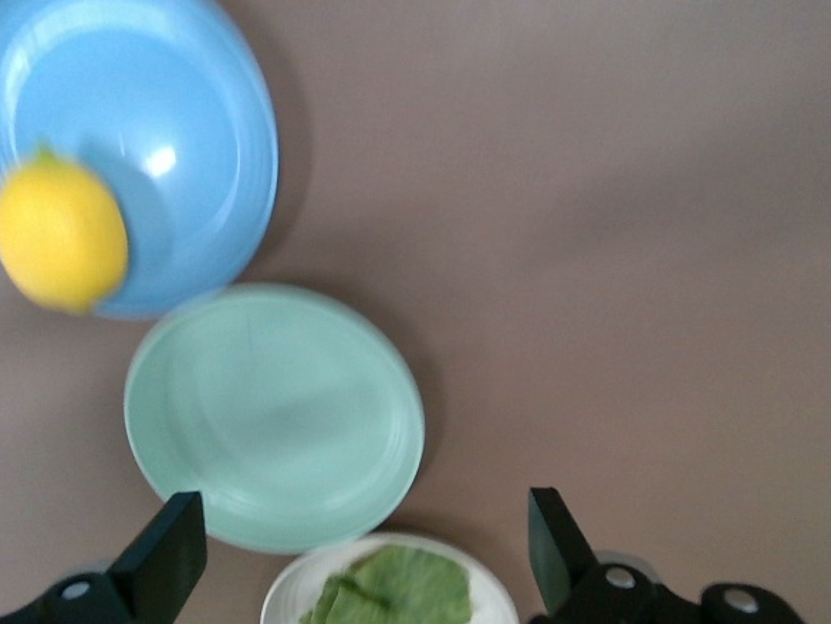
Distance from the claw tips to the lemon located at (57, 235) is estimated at 234 mm.
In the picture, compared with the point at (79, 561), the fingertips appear higher.
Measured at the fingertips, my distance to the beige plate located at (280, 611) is 322 mm.
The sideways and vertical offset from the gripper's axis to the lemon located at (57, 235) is 173 mm left and 77 mm up.
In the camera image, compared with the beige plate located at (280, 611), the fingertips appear higher.
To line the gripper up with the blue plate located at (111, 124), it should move 155 mm left and 140 mm up.
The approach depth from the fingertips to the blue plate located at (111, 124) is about 166 mm.
